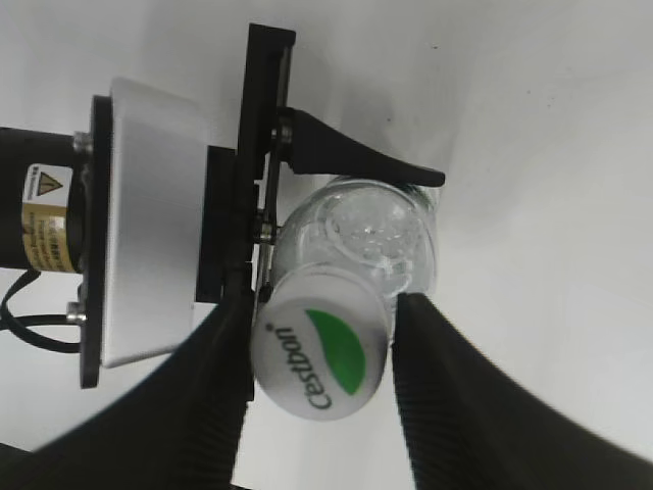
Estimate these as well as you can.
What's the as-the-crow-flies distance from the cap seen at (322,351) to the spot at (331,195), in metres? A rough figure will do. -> Approximately 0.08m.
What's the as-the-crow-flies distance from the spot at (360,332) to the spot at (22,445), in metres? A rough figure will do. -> Approximately 0.38m.
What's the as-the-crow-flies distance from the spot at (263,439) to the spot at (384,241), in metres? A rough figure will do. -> Approximately 0.22m.
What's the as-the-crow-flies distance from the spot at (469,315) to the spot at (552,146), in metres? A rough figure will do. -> Approximately 0.10m.
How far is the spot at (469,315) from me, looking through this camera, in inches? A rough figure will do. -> Approximately 11in.
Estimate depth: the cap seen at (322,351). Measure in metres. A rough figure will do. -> Approximately 0.10m.
